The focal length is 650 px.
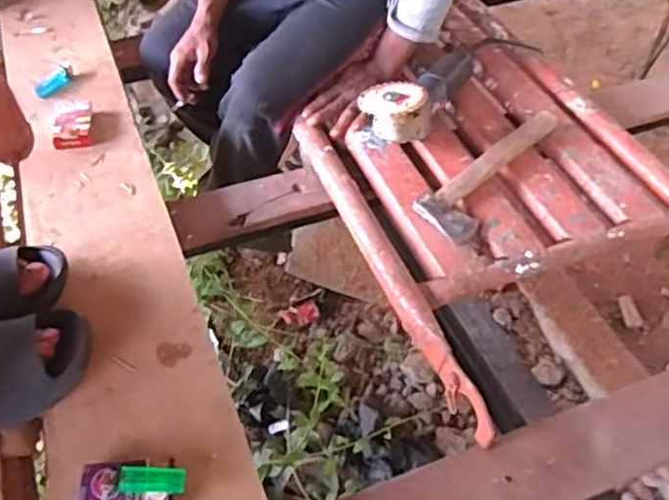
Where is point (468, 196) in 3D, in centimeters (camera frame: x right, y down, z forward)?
(19.3, -8.0, 95.8)

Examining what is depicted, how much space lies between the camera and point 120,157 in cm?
93.9

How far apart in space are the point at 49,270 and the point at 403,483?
478mm

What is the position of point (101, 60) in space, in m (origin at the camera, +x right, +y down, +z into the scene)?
(-0.410, -0.333, 1.086)

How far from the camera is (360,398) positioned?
5.872 ft

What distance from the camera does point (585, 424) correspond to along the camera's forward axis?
79.8 centimetres

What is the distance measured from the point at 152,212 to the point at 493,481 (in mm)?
539

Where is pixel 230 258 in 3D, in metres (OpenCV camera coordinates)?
(-0.334, 0.025, 2.042)

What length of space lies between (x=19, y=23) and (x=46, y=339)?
0.73m

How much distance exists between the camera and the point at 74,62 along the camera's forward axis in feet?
3.52

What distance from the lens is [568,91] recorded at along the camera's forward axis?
3.697 feet

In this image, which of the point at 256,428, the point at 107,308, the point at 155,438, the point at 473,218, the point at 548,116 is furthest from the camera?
the point at 256,428

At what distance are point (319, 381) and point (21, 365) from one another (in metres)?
1.06

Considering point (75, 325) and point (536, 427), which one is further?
point (536, 427)

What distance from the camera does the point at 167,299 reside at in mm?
789

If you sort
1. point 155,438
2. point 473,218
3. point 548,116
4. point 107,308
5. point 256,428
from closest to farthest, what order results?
point 155,438 → point 107,308 → point 473,218 → point 548,116 → point 256,428

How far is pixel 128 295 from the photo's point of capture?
79.8cm

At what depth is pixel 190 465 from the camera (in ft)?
2.21

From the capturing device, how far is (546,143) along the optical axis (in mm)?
1036

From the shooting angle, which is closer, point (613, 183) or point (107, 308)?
point (107, 308)

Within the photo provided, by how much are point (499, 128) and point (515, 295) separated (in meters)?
0.95

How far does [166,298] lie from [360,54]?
1.755 feet
